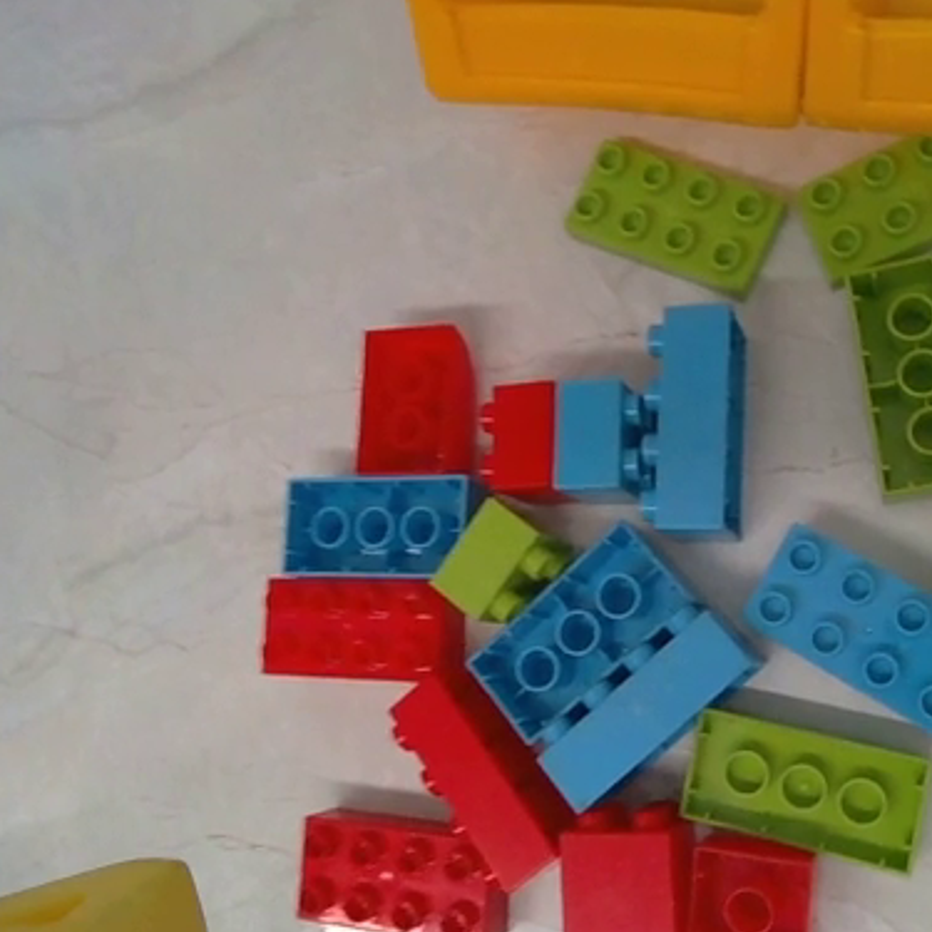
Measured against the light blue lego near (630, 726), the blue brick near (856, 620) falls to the right in the image.
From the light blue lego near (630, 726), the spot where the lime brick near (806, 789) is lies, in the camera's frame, 1.9in to the right, 0.7in down and 0.2in forward.
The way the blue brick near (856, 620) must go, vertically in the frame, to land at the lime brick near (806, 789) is down.
